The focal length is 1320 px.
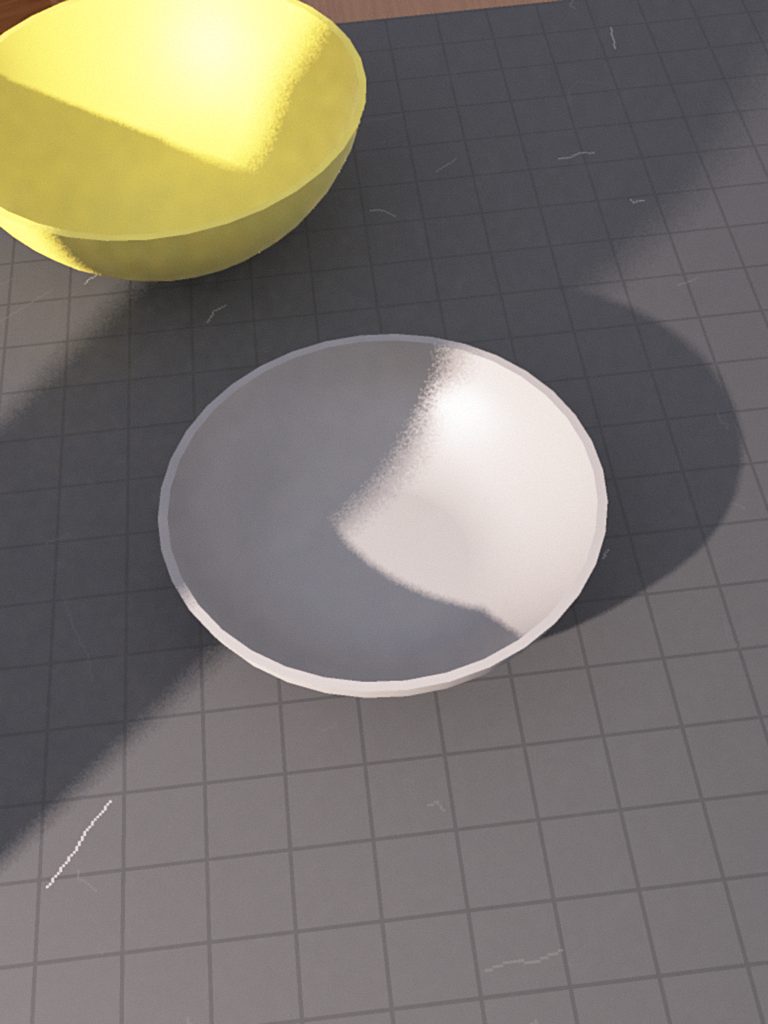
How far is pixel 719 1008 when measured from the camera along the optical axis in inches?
13.93

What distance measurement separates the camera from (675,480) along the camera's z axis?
46.2cm

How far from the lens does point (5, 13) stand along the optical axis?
1.94 m

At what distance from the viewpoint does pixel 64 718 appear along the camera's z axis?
41.6cm

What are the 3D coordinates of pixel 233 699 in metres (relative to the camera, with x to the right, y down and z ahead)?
(-0.047, 0.059, 0.417)

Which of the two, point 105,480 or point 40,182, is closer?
point 105,480

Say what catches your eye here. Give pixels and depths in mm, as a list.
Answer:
- bowl (382, 514): 453 mm

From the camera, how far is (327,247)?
54.2cm

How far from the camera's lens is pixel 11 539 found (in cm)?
45.9

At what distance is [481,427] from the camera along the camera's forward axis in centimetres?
45.7

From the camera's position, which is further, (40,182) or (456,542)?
(40,182)

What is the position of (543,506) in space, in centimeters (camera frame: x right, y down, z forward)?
(5.3, -0.2, 43.8)

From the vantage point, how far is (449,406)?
0.46 m

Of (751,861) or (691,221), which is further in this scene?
(691,221)

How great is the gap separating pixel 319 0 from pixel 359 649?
2103 mm

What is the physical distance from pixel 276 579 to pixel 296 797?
0.08 metres

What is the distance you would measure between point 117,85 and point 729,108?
0.27m

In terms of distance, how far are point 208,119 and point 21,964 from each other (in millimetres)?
367
